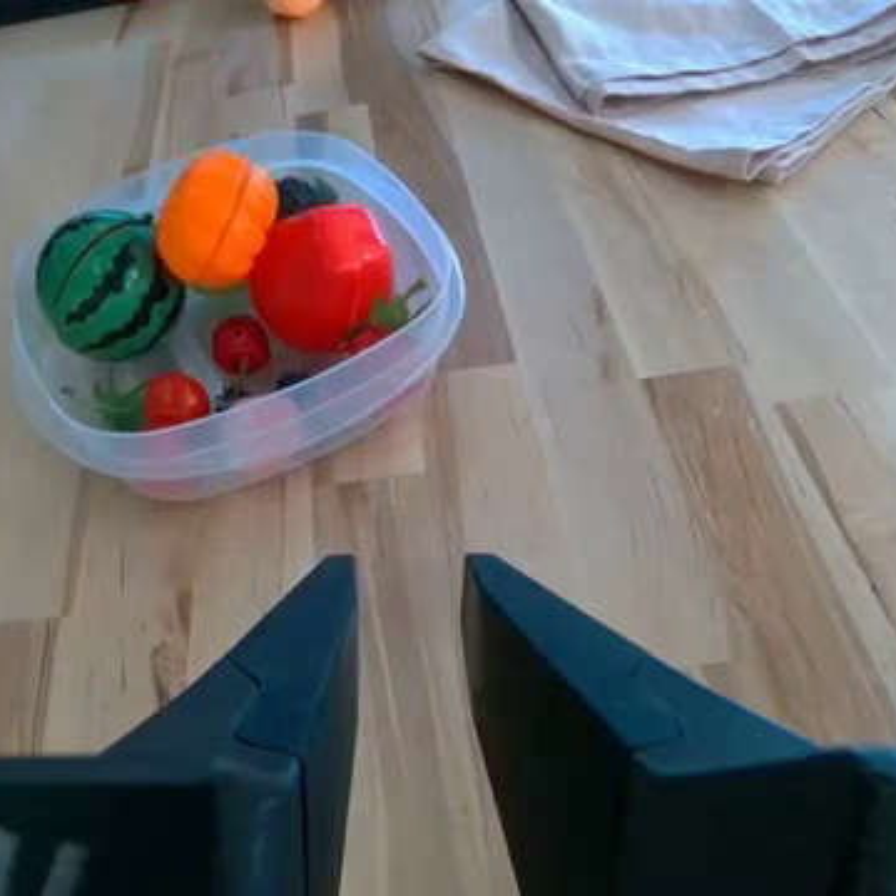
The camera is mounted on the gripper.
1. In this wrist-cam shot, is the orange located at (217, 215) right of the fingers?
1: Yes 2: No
2
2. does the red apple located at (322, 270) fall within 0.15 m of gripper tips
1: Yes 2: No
2
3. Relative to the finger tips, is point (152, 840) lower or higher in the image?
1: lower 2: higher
1
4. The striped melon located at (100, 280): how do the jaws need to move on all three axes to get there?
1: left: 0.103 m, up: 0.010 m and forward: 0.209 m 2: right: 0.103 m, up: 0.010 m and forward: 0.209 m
1
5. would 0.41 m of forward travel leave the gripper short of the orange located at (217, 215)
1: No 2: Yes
1
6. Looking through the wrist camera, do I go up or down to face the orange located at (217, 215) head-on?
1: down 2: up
2
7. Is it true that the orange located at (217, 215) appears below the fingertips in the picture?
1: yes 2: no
2
